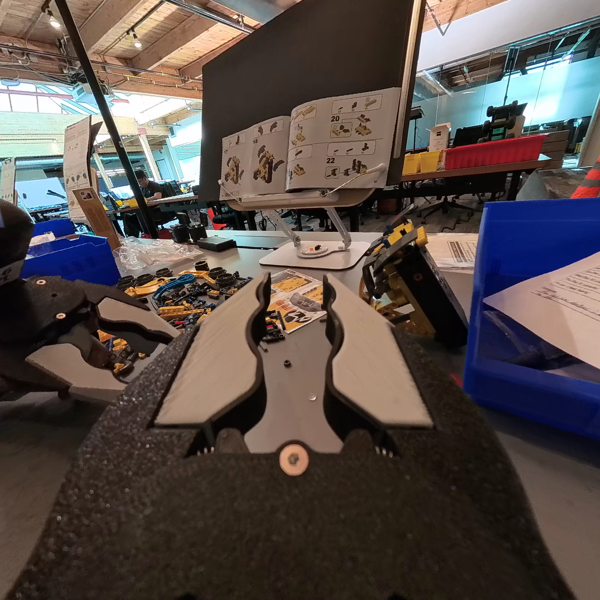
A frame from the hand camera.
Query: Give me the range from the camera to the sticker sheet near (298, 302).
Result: 392 mm
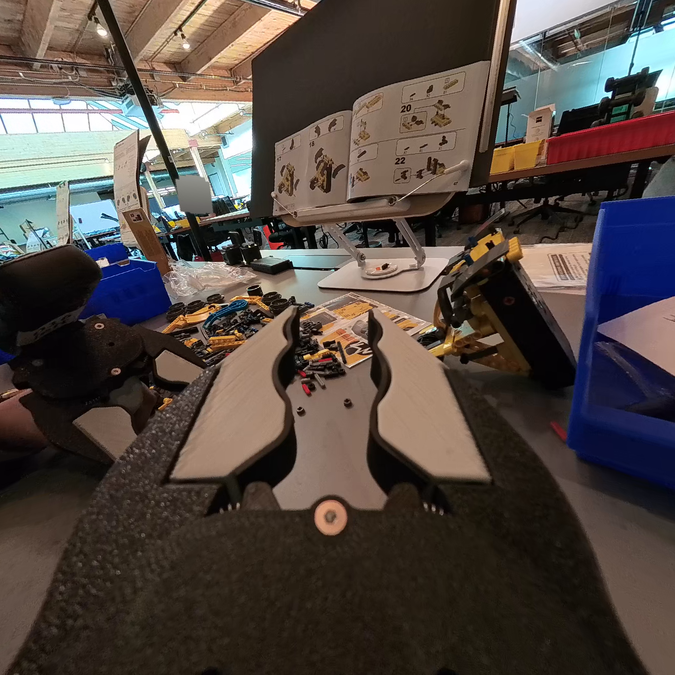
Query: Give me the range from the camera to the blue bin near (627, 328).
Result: 252 mm
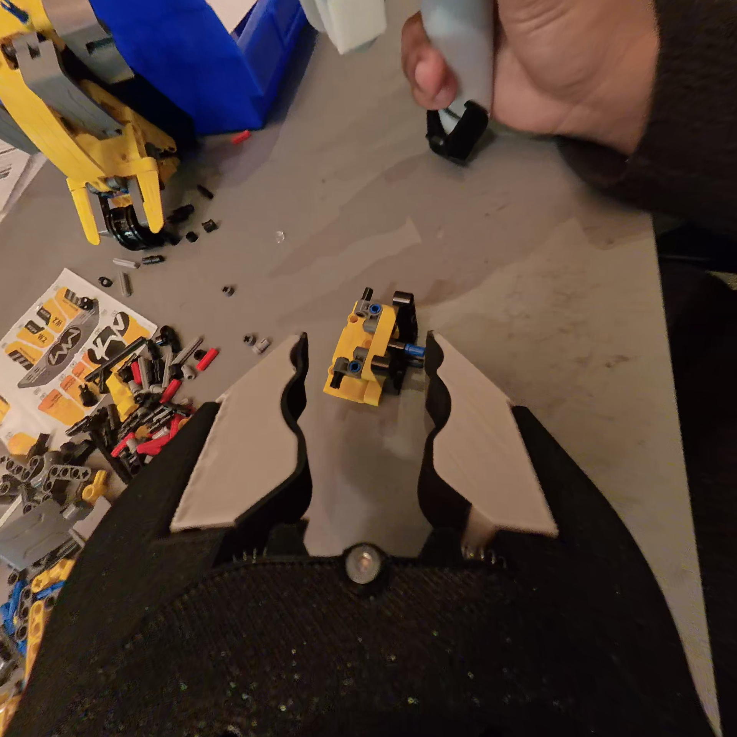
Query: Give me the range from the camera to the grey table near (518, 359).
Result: 156 mm
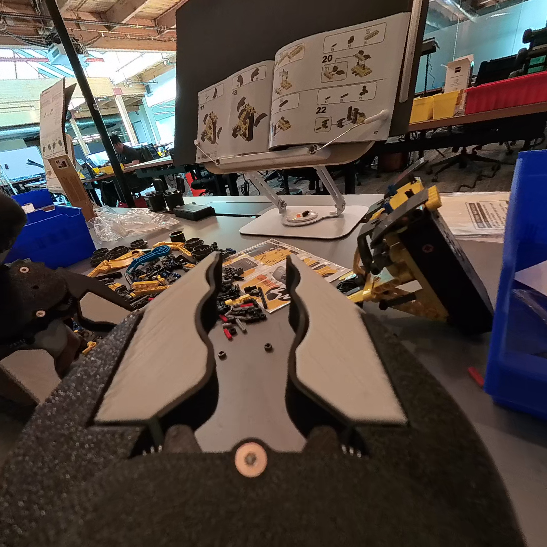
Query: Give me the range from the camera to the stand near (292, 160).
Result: 414 mm
